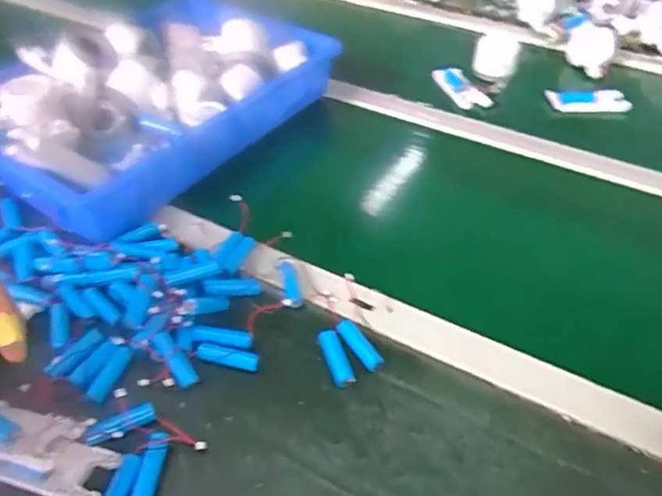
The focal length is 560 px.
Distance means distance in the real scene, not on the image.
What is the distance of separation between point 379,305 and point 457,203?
0.953 feet

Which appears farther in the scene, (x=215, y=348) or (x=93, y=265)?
(x=93, y=265)

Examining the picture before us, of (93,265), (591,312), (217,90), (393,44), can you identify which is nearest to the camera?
(93,265)

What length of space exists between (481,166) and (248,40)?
0.34m

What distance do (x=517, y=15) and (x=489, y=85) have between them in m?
0.25

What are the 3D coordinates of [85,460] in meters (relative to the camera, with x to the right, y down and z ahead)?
(-0.178, 0.155, 0.410)

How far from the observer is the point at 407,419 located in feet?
1.46

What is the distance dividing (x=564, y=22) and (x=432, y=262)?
1.553ft

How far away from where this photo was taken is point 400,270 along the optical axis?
0.81 meters

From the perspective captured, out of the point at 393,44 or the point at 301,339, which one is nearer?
the point at 301,339

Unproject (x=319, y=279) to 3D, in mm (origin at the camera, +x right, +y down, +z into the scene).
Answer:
(-11, 30, 541)

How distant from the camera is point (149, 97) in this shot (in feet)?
2.13

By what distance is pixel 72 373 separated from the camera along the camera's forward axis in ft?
1.49

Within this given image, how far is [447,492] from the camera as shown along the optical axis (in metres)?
0.40

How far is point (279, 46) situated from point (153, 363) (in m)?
0.46

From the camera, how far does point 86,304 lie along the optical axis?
0.52 m

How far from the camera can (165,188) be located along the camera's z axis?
24.22 inches

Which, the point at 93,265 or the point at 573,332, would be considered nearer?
the point at 93,265

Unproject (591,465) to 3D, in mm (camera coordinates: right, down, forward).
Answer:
(195, 163, 422)

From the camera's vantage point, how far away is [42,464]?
385mm

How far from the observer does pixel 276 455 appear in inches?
16.59

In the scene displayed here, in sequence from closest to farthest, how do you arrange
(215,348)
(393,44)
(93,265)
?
(215,348)
(93,265)
(393,44)
